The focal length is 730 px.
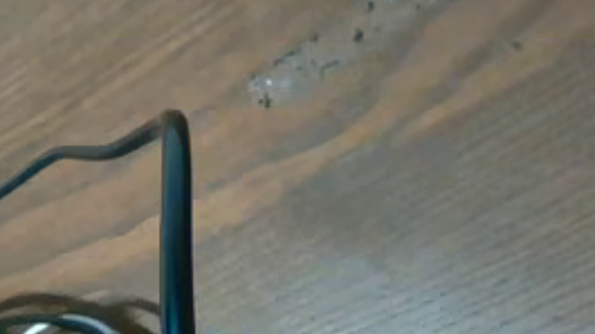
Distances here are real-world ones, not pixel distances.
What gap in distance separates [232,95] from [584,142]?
0.130 meters

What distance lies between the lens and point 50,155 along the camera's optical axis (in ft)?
1.058

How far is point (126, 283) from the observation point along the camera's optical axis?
31.3 cm

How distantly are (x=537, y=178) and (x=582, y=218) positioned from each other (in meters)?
0.020

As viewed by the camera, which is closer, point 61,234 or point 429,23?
point 429,23

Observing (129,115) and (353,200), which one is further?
(129,115)

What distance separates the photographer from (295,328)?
29.6 cm

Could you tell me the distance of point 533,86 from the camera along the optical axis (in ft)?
0.913

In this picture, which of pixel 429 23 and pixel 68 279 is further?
pixel 68 279

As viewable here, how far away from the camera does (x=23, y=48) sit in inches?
12.85

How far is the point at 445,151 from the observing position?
284 millimetres

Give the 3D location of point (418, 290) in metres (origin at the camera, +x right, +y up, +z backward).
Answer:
(0.044, -0.046, -0.286)

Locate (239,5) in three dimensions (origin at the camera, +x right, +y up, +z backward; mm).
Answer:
(-25, 67, -303)

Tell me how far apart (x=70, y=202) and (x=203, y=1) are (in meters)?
0.108

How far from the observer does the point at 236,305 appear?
302 mm

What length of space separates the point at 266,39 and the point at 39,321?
164mm

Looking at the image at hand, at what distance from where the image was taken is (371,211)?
0.290 m

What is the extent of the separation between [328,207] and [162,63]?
0.094 m

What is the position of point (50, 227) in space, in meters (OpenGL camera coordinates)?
(-0.113, -0.028, -0.322)

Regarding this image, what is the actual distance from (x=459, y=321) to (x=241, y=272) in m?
0.084

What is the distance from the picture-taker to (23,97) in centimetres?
32.6
